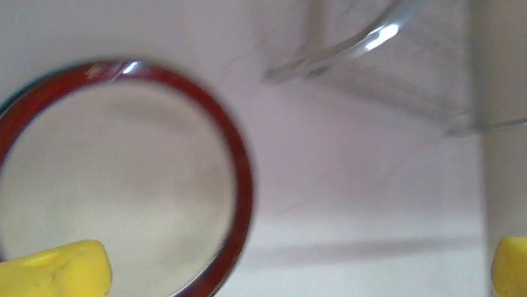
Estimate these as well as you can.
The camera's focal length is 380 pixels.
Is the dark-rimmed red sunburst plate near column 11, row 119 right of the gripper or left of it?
left
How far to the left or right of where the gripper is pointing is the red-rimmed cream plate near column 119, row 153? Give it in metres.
0.140 meters left
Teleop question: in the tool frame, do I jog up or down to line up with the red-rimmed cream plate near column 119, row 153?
down
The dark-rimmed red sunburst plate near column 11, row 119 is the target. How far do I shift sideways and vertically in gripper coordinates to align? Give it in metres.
0.183 meters left and 0.035 meters down
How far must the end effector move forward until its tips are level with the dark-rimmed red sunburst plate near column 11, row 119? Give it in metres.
about 0.147 meters
